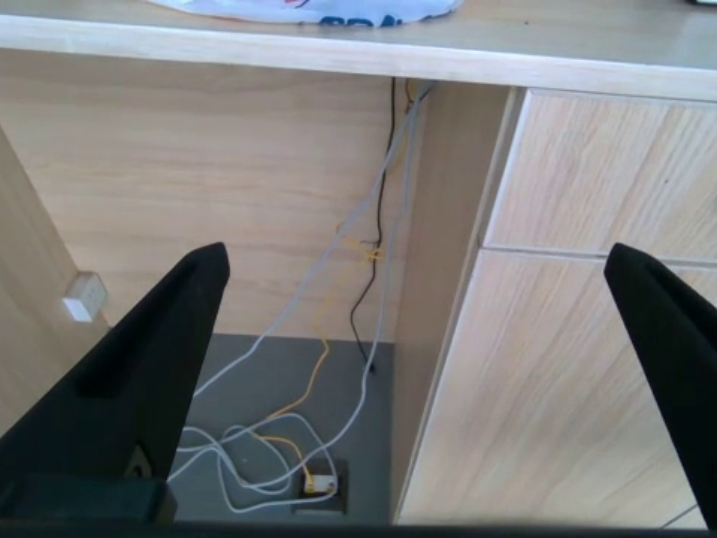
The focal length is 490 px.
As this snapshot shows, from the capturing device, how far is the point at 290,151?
0.885 meters

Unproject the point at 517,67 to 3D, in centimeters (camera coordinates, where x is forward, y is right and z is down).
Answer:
(28.9, 9.5, -11.9)

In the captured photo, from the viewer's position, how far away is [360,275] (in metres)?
1.095

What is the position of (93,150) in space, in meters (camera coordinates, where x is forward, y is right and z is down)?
(0.919, -0.481, -0.215)

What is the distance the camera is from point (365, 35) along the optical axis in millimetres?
293

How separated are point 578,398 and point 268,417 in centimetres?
77.9

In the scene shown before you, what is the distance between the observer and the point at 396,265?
41.48 inches

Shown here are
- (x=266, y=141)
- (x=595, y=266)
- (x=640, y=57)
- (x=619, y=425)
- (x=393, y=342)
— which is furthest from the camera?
(x=393, y=342)

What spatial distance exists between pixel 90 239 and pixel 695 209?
3.637ft

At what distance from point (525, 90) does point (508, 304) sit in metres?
0.187

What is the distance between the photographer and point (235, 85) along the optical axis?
0.807 metres

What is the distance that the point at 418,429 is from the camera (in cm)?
59.9

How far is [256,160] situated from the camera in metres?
0.905

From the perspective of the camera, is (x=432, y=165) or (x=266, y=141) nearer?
(x=432, y=165)

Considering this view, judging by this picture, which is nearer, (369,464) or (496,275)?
(496,275)

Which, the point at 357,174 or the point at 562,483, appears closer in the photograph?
the point at 562,483

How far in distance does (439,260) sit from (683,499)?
0.571 meters

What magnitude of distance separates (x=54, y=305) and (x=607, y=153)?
3.695 feet

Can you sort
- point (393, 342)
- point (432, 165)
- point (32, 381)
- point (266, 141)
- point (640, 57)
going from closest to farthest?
point (640, 57) < point (432, 165) < point (266, 141) < point (32, 381) < point (393, 342)

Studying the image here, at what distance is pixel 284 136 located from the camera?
2.835 feet

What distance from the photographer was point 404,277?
1014mm

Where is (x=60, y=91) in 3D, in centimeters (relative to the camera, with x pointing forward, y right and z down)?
(84.2, -49.3, -29.3)

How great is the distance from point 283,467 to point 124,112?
76.0cm
